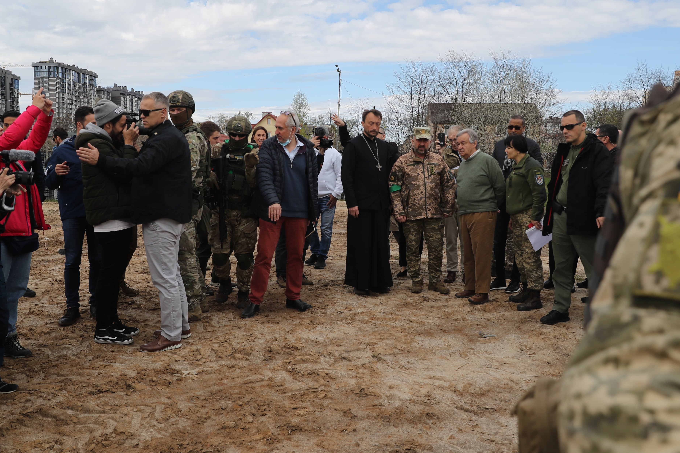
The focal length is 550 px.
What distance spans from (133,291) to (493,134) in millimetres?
30847

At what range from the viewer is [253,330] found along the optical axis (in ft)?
18.9

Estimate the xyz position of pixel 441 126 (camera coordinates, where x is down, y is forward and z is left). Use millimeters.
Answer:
(-7056, 38320, -7102)

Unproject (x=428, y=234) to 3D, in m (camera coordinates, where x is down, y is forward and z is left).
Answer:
(0.11, 7.60, -1.22)

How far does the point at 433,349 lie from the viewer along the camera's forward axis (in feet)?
17.4

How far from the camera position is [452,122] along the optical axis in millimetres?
36549

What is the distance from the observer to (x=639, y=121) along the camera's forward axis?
855 millimetres

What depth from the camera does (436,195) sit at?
751 centimetres

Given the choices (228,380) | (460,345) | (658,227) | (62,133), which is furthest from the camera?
(62,133)

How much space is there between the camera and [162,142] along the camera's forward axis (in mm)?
4819

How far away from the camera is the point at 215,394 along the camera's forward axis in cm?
415

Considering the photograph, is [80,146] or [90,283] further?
[90,283]

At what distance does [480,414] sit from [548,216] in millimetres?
3019

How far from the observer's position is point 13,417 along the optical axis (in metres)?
3.74

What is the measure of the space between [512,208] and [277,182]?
9.51 feet

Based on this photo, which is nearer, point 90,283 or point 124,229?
point 124,229

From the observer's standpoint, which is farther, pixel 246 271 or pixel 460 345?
pixel 246 271

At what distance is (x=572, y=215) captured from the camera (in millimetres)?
5683

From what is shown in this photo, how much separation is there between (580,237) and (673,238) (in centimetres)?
542

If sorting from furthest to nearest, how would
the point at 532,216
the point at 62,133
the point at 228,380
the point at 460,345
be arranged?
1. the point at 62,133
2. the point at 532,216
3. the point at 460,345
4. the point at 228,380

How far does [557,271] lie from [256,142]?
4274 mm

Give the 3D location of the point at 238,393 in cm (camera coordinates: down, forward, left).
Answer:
(128, 418, 78)

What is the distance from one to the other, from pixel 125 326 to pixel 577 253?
4.82m
